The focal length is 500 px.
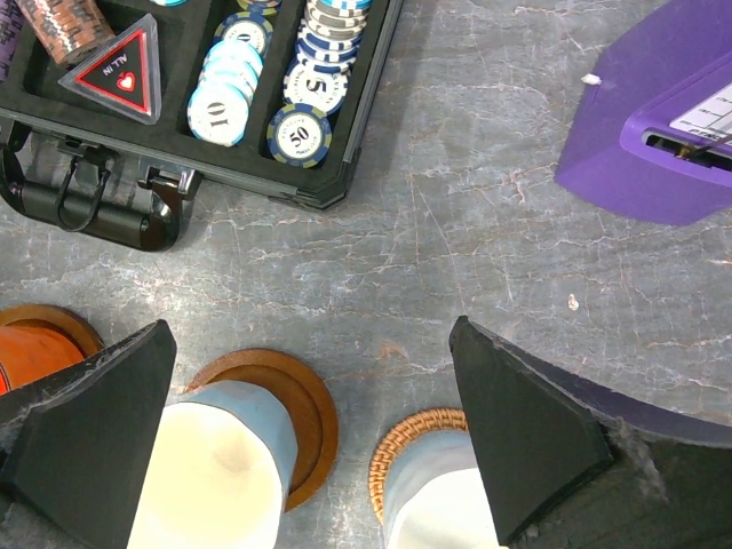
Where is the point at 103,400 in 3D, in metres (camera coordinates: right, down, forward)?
(-0.053, 0.026, 0.095)

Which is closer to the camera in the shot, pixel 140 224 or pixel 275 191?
pixel 275 191

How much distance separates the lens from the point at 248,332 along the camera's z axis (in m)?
0.331

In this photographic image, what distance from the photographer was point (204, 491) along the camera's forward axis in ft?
0.705

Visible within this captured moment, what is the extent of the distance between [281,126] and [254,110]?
0.019 meters

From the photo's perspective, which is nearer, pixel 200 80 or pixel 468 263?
pixel 200 80

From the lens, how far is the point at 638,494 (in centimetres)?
6.8

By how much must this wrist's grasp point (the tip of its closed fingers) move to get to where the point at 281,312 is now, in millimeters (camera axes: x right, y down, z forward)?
(-41, 9, 184)

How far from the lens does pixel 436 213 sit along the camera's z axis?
0.340 metres

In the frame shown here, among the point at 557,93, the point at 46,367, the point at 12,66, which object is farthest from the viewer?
the point at 557,93

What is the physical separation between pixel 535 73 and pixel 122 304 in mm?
325

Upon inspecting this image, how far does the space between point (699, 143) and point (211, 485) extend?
0.991 ft

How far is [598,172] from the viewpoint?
0.309 metres

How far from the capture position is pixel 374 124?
1.122 feet

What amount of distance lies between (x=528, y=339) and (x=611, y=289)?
63mm

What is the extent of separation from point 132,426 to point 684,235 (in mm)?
356

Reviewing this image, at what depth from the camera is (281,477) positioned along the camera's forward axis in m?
0.217

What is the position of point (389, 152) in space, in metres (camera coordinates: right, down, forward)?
(0.015, -0.083, 0.341)

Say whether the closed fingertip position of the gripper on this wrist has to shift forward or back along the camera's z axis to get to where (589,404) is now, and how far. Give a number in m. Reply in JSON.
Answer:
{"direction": "back", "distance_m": 0.061}

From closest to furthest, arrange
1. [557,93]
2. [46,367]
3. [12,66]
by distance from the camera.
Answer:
[46,367], [12,66], [557,93]

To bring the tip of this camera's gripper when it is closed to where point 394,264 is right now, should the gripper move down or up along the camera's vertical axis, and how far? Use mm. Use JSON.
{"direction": "up", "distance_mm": 24}

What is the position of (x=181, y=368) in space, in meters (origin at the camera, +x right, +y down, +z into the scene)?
(-0.127, 0.065, 0.328)

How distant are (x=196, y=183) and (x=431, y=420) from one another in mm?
213

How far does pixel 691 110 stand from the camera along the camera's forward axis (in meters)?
0.257

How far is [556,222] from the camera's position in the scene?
13.47 inches

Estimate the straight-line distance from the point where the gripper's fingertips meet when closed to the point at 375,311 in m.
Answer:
0.188
